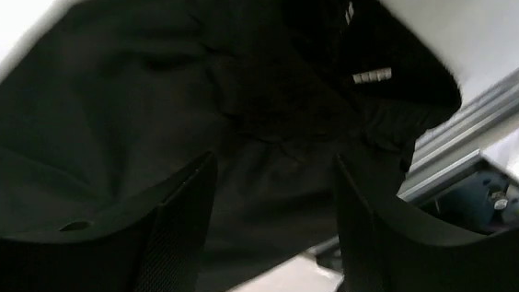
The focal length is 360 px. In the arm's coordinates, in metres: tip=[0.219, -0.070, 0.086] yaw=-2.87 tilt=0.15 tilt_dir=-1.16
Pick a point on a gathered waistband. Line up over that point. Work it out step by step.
Gathered waistband: at (398, 86)
Going straight down, the gripper lands at: (279, 80)
Gap right in the picture ≈ 0.067 m
Gap up in the picture ≈ -0.009 m
Picture right, in the arm's axes = (cos(yaw), sin(yaw)) = (cos(-2.87), sin(-2.87)) = (-0.963, -0.268)
Picture up, in the arm's axes = (-sin(yaw), cos(yaw)) = (0.268, -0.963)
Move = gap right * picture right + gap up * picture up = 0.067 * (-0.963, -0.268) + (-0.009) * (0.268, -0.963) = (-0.067, -0.009) m
New position = tip + move = (0.219, -0.070) + (-0.067, -0.009) = (0.152, -0.079) m
Length of the move = sqrt((-0.067)^2 + (-0.009)^2) = 0.068 m
Lined up before moving (within 0.02 m)? 0.068 >= 0.02, so no
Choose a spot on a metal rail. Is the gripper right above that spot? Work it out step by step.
Metal rail: at (518, 96)
Going straight down, the gripper lands at: (279, 80)
Gap right in the picture ≈ 0.161 m
Gap up in the picture ≈ -0.038 m
Picture right, in the arm's axes = (cos(yaw), sin(yaw)) = (cos(-2.87), sin(-2.87)) = (-0.963, -0.268)
Picture up, in the arm's axes = (-sin(yaw), cos(yaw)) = (0.268, -0.963)
Move = gap right * picture right + gap up * picture up = 0.161 * (-0.963, -0.268) + (-0.038) * (0.268, -0.963) = (-0.165, -0.007) m
New position = tip + move = (0.219, -0.070) + (-0.165, -0.007) = (0.054, -0.077) m
Length of the move = sqrt((-0.165)^2 + (-0.007)^2) = 0.165 m
Lined up (within 0.02 m)? 0.165 >= 0.02, so no
